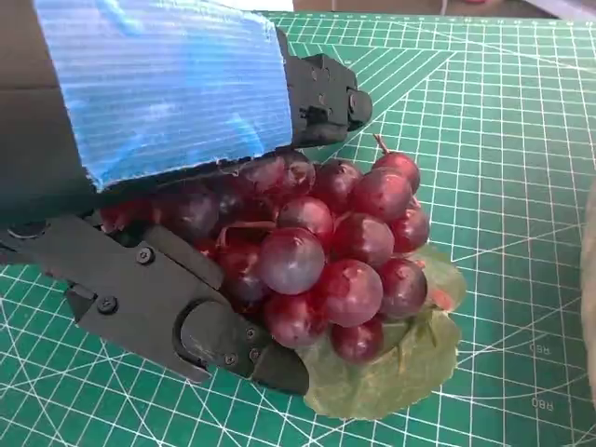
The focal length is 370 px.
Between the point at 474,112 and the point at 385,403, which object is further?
the point at 474,112

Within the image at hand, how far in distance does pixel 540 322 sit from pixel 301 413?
86mm

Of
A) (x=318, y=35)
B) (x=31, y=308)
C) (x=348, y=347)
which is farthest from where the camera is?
(x=318, y=35)

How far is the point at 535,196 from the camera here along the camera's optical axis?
0.150 m

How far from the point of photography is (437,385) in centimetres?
11.4

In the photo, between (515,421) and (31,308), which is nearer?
(515,421)

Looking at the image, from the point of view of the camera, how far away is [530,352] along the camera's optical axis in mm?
118

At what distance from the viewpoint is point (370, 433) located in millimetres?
112

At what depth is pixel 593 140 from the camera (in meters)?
0.163

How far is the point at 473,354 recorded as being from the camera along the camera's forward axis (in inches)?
4.70

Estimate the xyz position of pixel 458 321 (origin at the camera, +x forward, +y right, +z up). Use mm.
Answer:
(126, 56, -33)

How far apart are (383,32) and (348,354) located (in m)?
0.208

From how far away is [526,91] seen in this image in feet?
0.607

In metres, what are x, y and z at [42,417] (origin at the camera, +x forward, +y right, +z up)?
(0.127, -0.089, -0.067)

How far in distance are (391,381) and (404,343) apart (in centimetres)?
1.2

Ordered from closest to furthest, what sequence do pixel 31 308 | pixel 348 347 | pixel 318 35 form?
pixel 348 347, pixel 31 308, pixel 318 35

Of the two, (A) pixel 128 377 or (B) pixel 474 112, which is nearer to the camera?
(A) pixel 128 377

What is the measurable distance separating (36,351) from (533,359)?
179 mm

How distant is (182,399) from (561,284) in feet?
0.455

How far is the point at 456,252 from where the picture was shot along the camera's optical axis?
0.140 metres

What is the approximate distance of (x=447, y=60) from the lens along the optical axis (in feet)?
0.677

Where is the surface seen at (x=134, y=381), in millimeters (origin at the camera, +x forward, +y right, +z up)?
(130, -58, -56)
